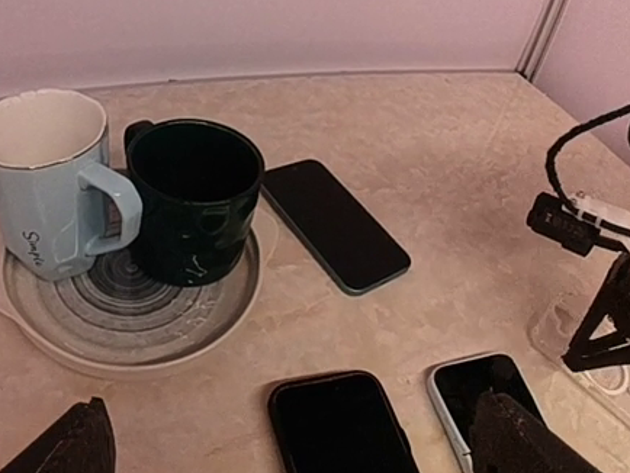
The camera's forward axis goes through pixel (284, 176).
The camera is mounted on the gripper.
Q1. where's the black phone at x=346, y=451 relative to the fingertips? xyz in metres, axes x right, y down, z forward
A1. (0.035, 0.113, 0.179)

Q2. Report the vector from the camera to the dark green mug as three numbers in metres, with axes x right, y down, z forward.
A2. (-0.066, -0.005, 0.370)

